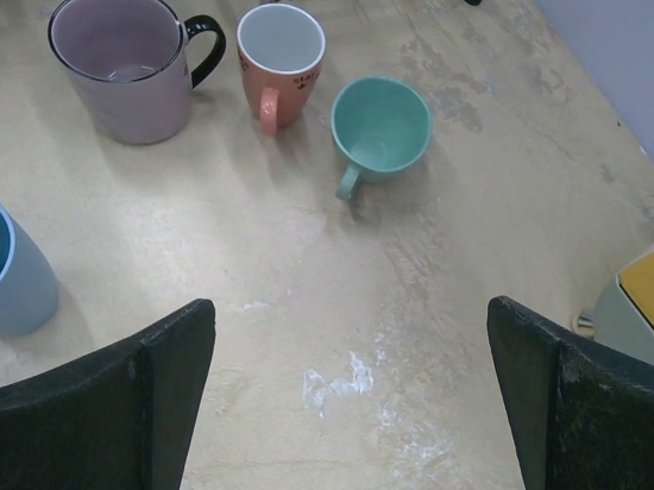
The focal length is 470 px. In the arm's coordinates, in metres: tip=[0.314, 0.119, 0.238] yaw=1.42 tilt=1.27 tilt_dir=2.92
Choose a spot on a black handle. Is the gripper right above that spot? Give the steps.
Black handle: at (199, 24)
Where the gripper would land: (291, 383)
Offset right in the image ≈ -0.088 m
Offset up in the image ≈ 0.259 m
Image right, in the arm's axes = (cos(yaw), sin(yaw)) = (cos(1.42), sin(1.42)) = (0.150, 0.989)
Image up, in the arm's axes = (-sin(yaw), cos(yaw)) = (-0.989, 0.150)
Move = offset right * image right + offset up * image up = -0.088 * (0.150, 0.989) + 0.259 * (-0.989, 0.150) = (-0.269, -0.048) m
Target = tip + move = (0.314, 0.119) + (-0.269, -0.048) = (0.045, 0.071) m
Length of the move = sqrt((-0.269)^2 + (-0.048)^2) = 0.273 m
Lined up (within 0.02 m)? 0.273 >= 0.02, so no
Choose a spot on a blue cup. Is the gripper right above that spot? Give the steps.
Blue cup: at (382, 125)
Where the gripper would land: (291, 383)
Offset right in the image ≈ 0.072 m
Offset up in the image ≈ 0.229 m
Image right, in the arm's axes = (cos(yaw), sin(yaw)) = (cos(1.42), sin(1.42)) = (0.150, 0.989)
Image up, in the arm's axes = (-sin(yaw), cos(yaw)) = (-0.989, 0.150)
Move = offset right * image right + offset up * image up = 0.072 * (0.150, 0.989) + 0.229 * (-0.989, 0.150) = (-0.216, 0.106) m
Target = tip + move = (0.314, 0.119) + (-0.216, 0.106) = (0.098, 0.225) m
Length of the move = sqrt((-0.216)^2 + 0.106^2) = 0.241 m
Lined up (within 0.02 m)? 0.241 >= 0.02, so no
